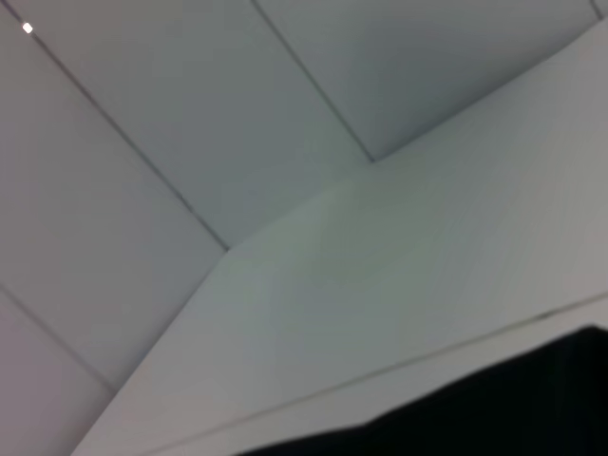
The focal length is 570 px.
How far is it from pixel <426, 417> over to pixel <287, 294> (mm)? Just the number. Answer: 414
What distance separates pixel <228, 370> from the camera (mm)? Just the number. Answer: 688
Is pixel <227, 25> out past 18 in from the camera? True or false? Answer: true
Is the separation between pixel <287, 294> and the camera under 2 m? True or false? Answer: true
